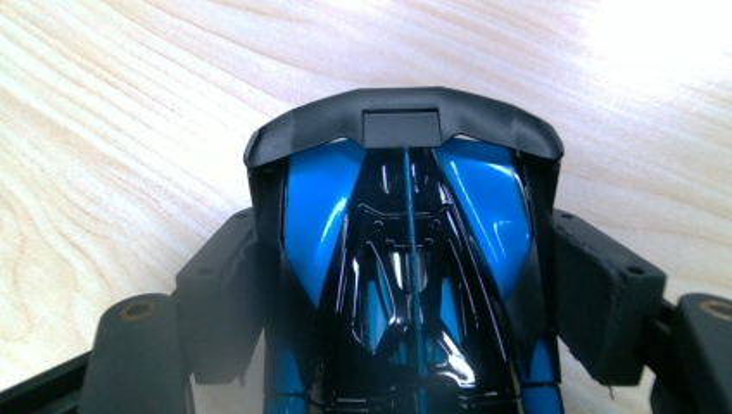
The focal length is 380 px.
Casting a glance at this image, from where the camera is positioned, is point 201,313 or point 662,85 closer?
point 201,313

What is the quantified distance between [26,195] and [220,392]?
0.102 metres

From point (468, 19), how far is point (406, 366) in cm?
13.3

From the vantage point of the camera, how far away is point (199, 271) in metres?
0.066

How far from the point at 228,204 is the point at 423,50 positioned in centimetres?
9.1

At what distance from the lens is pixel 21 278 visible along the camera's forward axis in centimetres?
11.9

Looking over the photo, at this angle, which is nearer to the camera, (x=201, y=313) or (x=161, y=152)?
(x=201, y=313)

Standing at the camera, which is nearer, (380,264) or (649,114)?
(380,264)

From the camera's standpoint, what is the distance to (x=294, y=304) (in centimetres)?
7.3

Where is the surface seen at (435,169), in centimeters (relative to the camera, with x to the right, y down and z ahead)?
(1.4, -0.7, 7.3)

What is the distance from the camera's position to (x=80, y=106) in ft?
0.460

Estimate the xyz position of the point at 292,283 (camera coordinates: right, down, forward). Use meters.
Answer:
(-0.014, 0.015, 0.073)

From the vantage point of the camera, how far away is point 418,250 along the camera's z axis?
2.85 inches

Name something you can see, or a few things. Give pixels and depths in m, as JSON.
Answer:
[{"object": "blue-and-black toy car", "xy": [406, 259], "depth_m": 0.072}]

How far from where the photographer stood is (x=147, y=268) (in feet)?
0.388

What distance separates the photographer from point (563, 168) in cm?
12.4

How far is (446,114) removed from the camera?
7.2cm

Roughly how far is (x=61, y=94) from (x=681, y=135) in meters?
0.225
